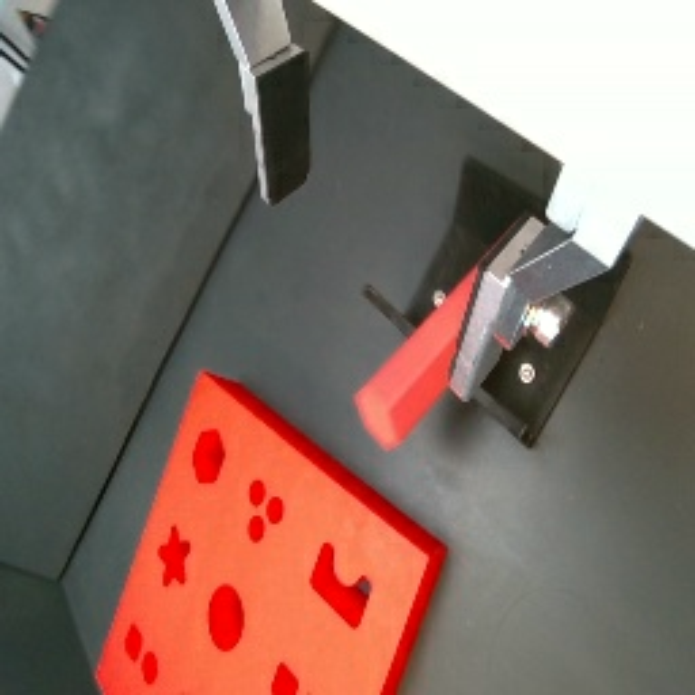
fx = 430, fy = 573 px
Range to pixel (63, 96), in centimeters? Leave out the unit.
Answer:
39.5
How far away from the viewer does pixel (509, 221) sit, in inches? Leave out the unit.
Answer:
11.7
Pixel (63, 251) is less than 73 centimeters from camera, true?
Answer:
Yes
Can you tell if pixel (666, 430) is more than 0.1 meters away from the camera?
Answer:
Yes
